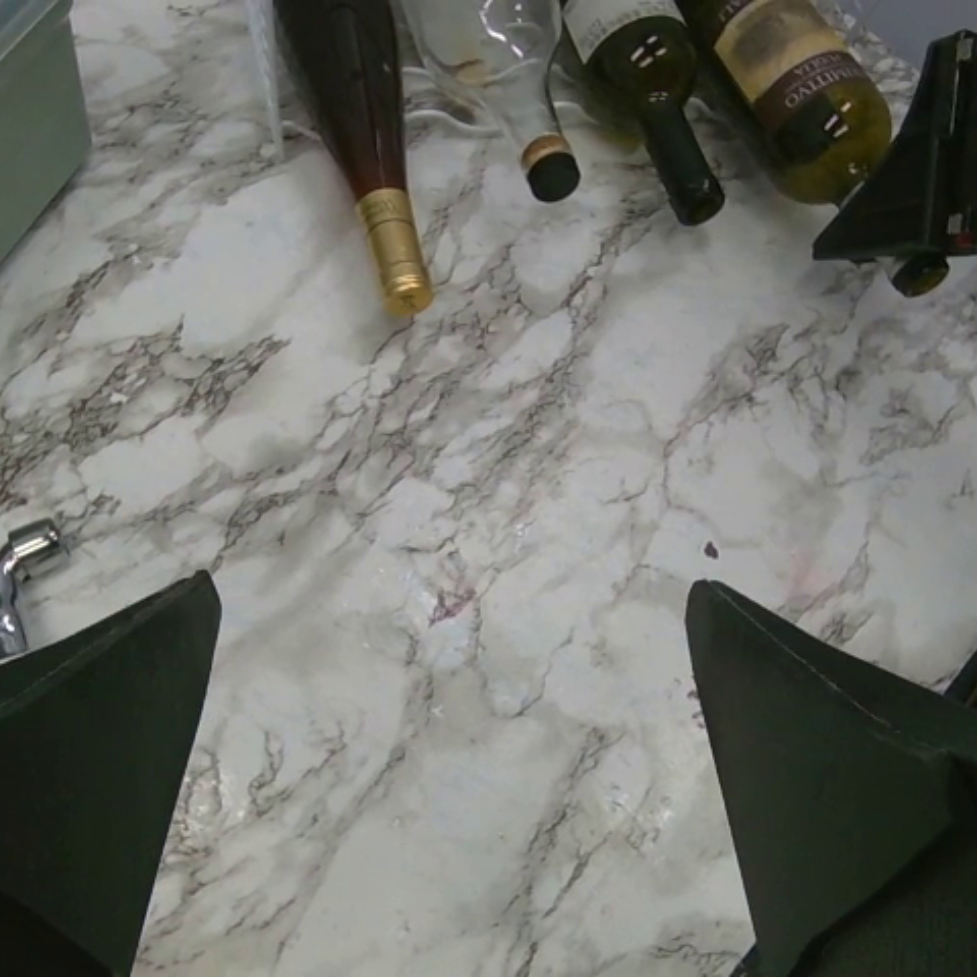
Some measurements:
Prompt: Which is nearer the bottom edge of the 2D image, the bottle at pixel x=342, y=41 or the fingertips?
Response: the fingertips

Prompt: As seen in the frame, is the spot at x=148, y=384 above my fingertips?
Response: yes

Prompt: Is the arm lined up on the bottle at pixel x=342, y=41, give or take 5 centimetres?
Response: no

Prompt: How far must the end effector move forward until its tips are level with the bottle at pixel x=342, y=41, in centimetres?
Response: around 39 centimetres

